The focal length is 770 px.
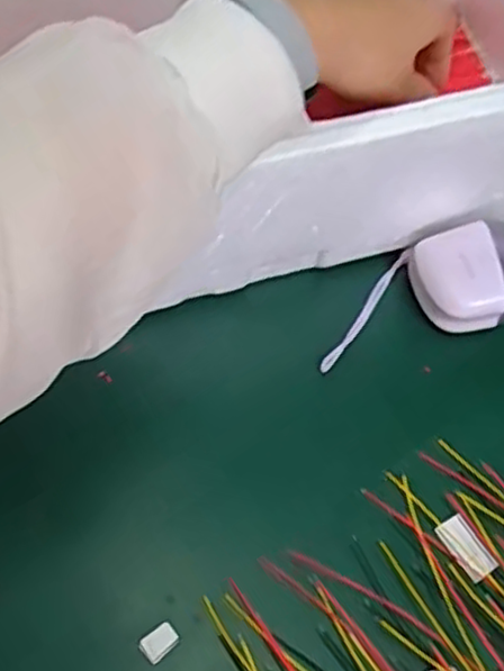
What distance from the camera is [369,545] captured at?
13.98 inches

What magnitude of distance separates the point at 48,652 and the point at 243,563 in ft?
0.305

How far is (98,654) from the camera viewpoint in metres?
0.324

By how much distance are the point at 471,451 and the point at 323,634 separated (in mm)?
120

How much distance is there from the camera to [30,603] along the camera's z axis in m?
0.330

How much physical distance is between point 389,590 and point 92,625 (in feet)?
0.441

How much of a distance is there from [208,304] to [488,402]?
0.155 meters

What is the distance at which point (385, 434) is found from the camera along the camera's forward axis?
0.387 m

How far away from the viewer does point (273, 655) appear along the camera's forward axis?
328 mm

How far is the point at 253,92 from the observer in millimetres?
300

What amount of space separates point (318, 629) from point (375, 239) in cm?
20.3

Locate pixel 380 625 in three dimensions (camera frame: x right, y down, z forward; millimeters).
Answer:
(58, 131, 336)

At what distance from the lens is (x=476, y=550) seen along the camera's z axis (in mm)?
361

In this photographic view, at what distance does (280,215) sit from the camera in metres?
0.367

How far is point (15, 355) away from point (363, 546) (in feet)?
0.613

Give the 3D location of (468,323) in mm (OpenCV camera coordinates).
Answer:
(114, -5, 410)

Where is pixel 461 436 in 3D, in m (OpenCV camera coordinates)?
(0.106, 0.052, 0.389)

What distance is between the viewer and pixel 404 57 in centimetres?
37.2
